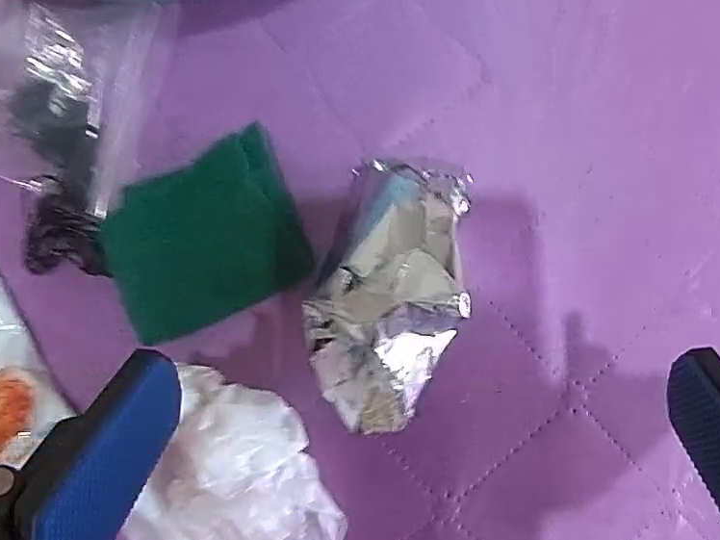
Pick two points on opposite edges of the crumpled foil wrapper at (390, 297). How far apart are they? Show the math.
Physical size ≈ 4.5 cm
Endpoints: (321, 268), (460, 326)
Apparent size = √((460 - 321)² + (326 - 268)²) = 151 px
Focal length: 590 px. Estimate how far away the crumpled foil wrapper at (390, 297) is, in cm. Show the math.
Distance from the camera = focal length × physical size / apparent size = 590 × 4.5 / 151 = 17.6 cm
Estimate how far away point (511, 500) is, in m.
0.19
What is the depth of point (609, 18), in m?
0.25
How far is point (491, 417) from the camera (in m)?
0.20
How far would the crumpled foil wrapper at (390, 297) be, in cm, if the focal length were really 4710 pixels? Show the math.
Distance from the camera = focal length × physical size / apparent size = 4710 × 4.5 / 151 = 140.4 cm
